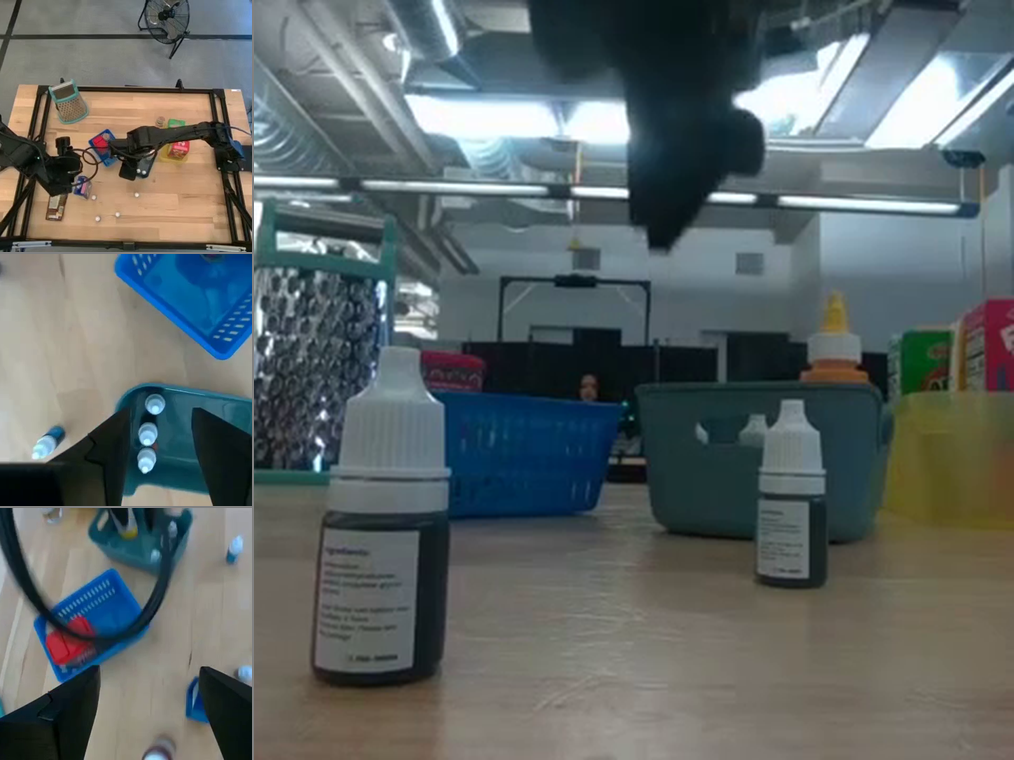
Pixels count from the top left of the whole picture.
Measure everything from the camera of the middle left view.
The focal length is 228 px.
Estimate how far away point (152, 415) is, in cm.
24.0
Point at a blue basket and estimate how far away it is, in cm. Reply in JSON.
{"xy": [227, 317], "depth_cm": 22.0}
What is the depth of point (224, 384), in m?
0.237
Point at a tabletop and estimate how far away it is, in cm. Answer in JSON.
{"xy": [59, 359], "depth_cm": 24.0}
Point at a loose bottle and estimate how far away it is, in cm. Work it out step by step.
Position in the image: (49, 441)
Edges: (32, 458), (63, 427)
Apparent size = √((63 - 32)² + (458 - 427)²) = 44 px
Real size ≈ 4.6 cm
Depth = focal length · real size / apparent size = 228 · 4.6 / 44 = 23.8 cm
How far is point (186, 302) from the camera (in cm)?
22.4
